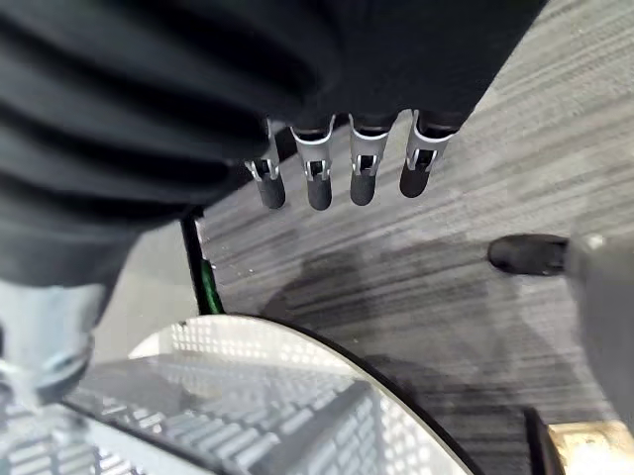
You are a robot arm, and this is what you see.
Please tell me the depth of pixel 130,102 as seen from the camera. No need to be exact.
6 cm
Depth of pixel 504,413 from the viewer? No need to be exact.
55 cm
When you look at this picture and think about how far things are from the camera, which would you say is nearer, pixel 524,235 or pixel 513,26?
Pixel 513,26
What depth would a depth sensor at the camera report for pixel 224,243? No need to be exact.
99 cm
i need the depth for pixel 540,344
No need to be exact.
52 cm
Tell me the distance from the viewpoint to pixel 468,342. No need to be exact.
58 cm
